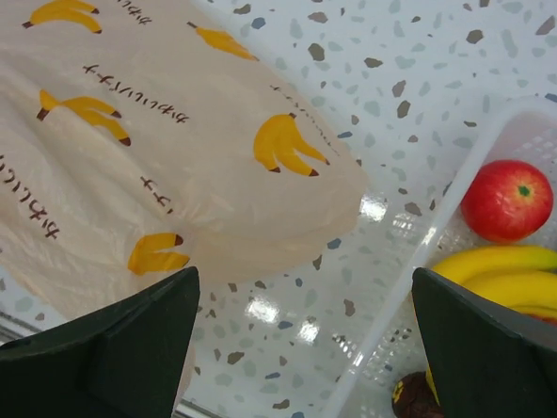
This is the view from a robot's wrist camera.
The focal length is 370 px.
- After turning this image a quarter turn counterclockwise, is the red apple at (509, 198) above or below the banana at (147, 258)?
= above
- Where should a robot be, left or right of the banana at (147, 258), to push it away from the side edge of the picture it's nearest?
= left
- From the camera's view, to sweep the red apple at (509, 198) away from the gripper, do you sweep to the right?
= yes
- If a grasp were aimed at the exact centre of this view, on which side of the white perforated basket at (533, 131) would the gripper close, right or left?
= left
